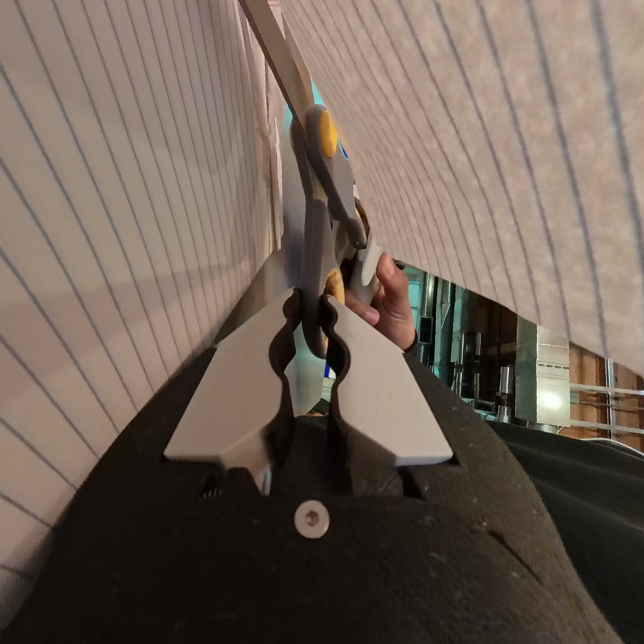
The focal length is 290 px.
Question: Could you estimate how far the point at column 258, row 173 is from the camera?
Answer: Its depth is about 13.7 cm.

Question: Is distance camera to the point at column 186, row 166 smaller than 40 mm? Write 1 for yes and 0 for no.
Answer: 0

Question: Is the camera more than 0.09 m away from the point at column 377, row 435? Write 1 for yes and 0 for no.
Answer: 0

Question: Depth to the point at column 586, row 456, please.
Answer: Roughly 23.5 cm.

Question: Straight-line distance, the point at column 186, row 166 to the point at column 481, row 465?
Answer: ~10.7 cm

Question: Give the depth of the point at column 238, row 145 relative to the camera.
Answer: I'd say 11.2 cm.

